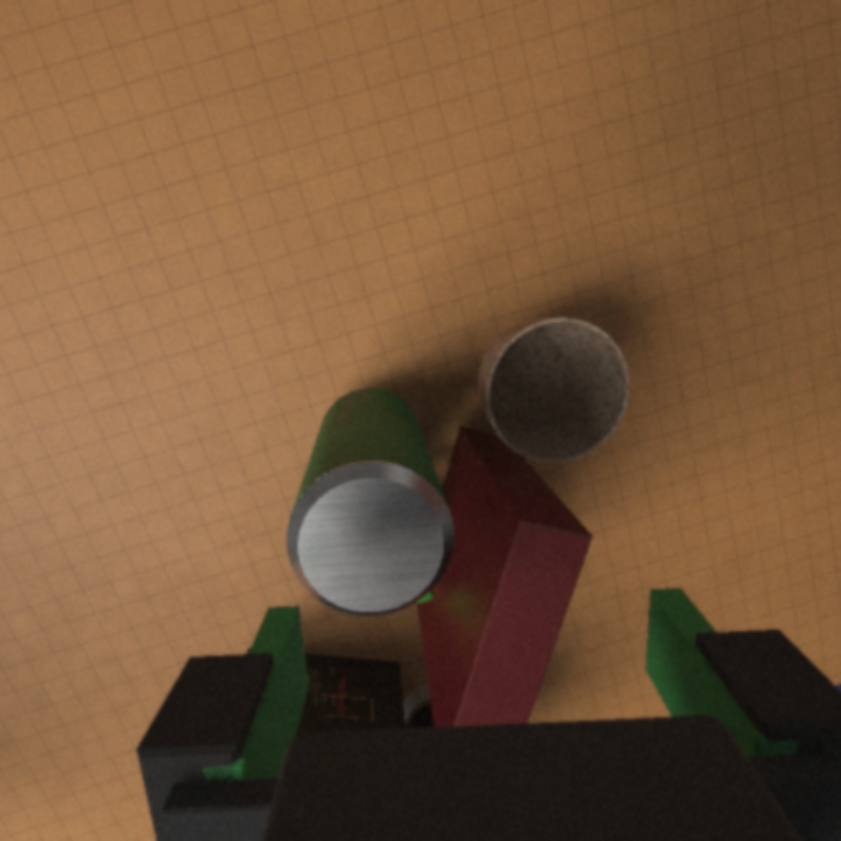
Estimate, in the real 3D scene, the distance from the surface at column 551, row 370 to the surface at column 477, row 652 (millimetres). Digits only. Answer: 157
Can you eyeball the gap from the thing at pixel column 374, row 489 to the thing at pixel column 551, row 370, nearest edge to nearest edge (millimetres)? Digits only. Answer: 30
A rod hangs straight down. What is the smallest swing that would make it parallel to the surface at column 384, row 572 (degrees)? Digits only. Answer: 90
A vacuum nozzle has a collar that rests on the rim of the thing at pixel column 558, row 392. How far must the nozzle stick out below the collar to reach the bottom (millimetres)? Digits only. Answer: 52
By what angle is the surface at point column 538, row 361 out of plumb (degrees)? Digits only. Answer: 90
